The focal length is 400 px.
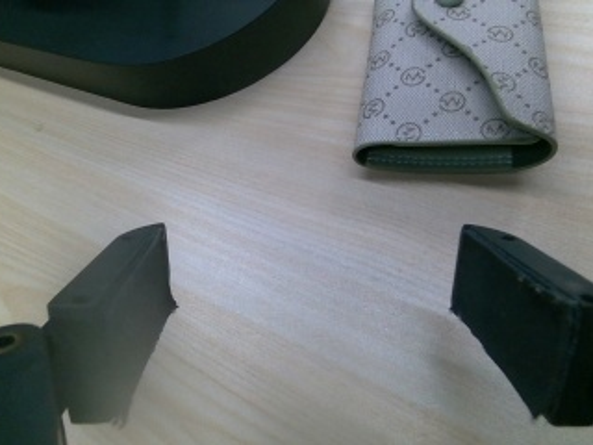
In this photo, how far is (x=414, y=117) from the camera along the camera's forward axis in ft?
0.473

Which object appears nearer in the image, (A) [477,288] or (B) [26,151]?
(A) [477,288]

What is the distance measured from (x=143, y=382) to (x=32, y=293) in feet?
0.232

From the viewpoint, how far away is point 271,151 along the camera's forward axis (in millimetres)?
176

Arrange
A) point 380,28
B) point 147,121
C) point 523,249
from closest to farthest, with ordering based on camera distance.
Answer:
1. point 523,249
2. point 380,28
3. point 147,121

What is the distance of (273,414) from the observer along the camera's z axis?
127mm

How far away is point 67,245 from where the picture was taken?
0.576ft

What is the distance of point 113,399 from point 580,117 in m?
0.175

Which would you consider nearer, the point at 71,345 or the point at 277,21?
the point at 71,345

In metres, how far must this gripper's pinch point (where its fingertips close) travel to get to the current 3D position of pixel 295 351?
0.043

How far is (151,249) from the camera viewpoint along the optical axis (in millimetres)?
84

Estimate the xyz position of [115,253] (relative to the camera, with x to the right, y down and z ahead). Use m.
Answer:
(-0.037, 0.006, 0.080)

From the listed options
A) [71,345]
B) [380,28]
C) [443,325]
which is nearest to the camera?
[71,345]

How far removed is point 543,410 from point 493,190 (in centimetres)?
9.1

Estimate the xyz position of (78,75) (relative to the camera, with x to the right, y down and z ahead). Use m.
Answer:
(-0.117, -0.079, 0.209)

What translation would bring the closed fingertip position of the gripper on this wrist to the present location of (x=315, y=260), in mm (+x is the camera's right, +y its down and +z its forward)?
(4, 7, 36)

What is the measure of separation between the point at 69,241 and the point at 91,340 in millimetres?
134

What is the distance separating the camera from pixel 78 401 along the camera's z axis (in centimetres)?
6.6

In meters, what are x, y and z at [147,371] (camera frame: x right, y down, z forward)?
(-0.054, 0.054, 0.142)

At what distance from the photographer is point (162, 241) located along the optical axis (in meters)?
0.091

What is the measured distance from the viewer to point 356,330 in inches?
5.28

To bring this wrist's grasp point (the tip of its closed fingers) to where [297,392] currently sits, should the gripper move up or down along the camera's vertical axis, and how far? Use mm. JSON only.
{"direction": "down", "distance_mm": 48}

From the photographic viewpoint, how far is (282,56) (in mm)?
196

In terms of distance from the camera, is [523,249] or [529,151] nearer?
[523,249]

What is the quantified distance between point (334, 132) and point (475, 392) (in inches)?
4.30

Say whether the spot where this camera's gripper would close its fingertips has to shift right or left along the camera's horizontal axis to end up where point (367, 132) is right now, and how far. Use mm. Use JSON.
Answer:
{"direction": "right", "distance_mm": 23}

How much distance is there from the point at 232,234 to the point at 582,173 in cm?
12.7
